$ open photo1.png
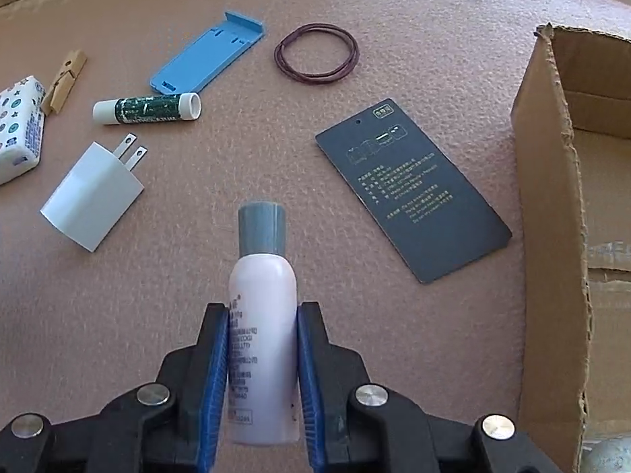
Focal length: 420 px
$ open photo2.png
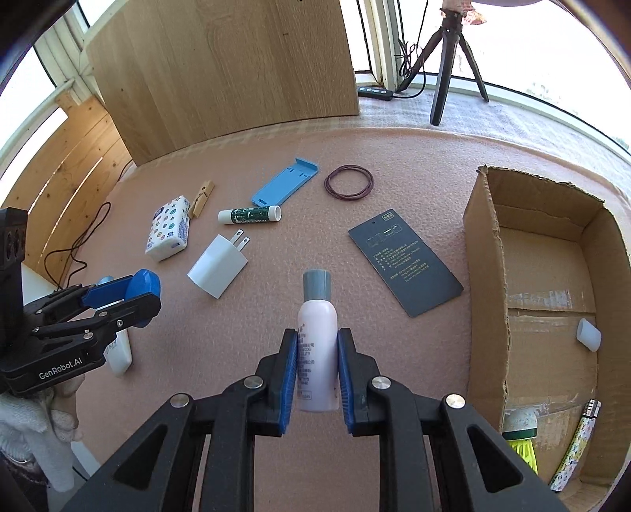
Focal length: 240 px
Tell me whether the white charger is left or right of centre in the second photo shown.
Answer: Left
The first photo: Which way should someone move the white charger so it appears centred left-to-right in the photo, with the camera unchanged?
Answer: Right
